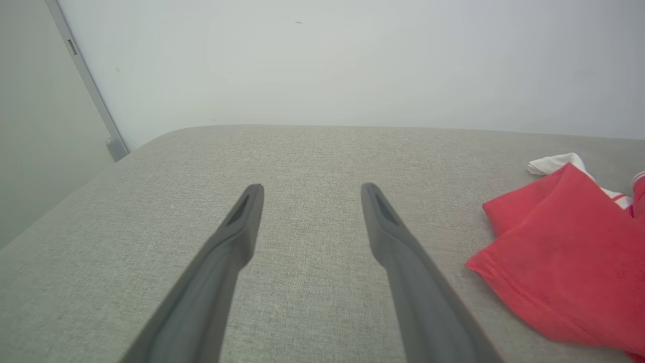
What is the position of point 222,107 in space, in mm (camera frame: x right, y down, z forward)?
(-272, -183, 683)

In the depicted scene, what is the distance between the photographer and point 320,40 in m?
0.552

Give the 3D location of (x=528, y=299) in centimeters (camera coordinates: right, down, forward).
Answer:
(14.1, 8.6, 15.9)

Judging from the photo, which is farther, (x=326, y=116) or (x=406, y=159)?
(x=326, y=116)

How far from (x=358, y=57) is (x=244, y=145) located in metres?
0.346

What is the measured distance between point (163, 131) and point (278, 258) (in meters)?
0.738

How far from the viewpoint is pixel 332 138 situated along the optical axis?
0.403 metres

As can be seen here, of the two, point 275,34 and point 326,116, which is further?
point 326,116

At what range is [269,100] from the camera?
0.650 metres

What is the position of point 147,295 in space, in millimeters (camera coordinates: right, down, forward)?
(-139, 98, 192)

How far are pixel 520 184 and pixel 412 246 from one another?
0.935 ft

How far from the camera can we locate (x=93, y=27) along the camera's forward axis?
1.967 ft

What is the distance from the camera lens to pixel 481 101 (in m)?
0.578

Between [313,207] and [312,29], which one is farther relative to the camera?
[312,29]

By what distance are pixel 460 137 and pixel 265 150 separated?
1.001 ft

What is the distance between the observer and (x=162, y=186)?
31.2cm

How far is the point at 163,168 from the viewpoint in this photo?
350 millimetres

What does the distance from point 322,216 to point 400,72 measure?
46.0cm

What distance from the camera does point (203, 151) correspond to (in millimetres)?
385

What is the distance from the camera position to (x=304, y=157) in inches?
13.59

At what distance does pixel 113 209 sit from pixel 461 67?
681mm

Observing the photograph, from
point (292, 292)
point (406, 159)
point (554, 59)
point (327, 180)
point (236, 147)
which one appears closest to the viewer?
point (292, 292)

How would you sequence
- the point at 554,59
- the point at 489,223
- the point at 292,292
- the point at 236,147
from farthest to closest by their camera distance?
the point at 554,59 > the point at 236,147 > the point at 489,223 > the point at 292,292
